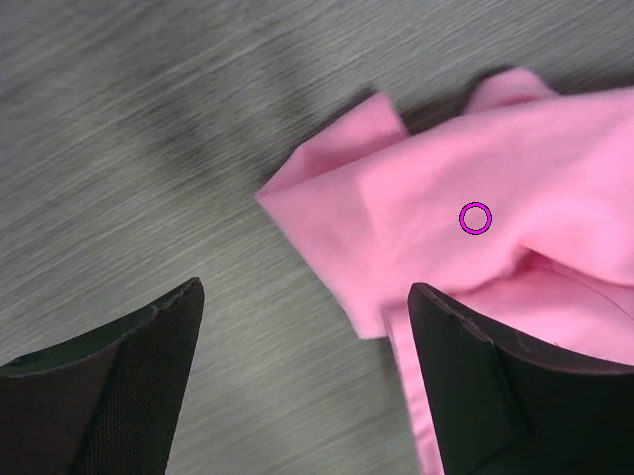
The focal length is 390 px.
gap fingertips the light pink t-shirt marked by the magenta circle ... 87 millimeters.
